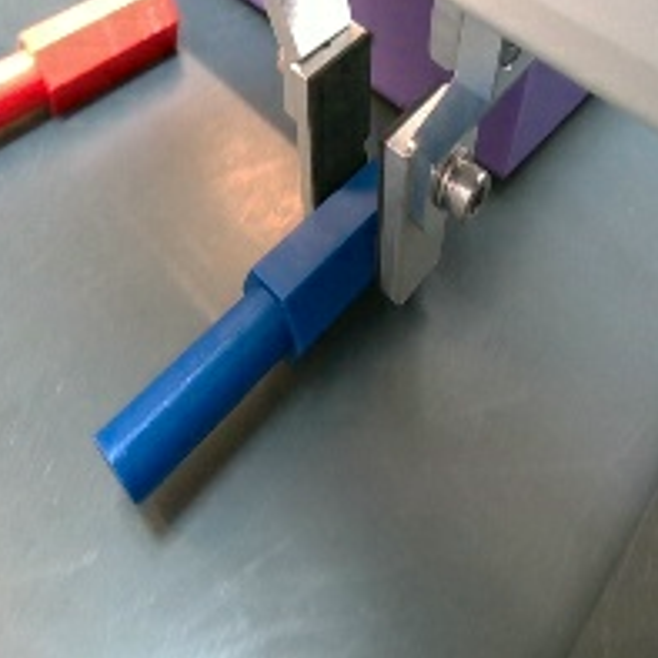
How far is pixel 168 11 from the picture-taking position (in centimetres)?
21.0

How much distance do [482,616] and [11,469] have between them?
0.115 m

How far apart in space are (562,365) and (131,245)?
0.132m

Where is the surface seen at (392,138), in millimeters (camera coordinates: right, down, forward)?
(15, -34, 123)

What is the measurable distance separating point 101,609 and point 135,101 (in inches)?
5.78

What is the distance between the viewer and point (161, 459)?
0.124m

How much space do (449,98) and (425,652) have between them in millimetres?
92

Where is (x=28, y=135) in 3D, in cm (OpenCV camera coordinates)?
(-11.1, -5.4, 19.4)

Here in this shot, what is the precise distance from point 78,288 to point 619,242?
170 mm

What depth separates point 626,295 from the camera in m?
0.154

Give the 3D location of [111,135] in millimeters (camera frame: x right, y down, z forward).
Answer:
(-80, -54, 194)

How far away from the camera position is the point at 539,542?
119mm

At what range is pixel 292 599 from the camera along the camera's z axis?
11.3cm

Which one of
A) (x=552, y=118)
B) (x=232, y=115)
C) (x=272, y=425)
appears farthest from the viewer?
(x=232, y=115)

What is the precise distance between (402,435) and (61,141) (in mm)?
149

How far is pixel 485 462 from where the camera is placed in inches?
5.06

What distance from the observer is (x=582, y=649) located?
9.7cm

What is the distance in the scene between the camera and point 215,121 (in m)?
0.197

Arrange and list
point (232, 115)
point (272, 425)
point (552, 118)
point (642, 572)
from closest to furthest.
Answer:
point (642, 572) → point (272, 425) → point (552, 118) → point (232, 115)

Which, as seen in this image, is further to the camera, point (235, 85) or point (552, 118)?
point (235, 85)

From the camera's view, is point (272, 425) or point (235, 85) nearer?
point (272, 425)

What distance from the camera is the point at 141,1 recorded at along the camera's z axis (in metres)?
0.203
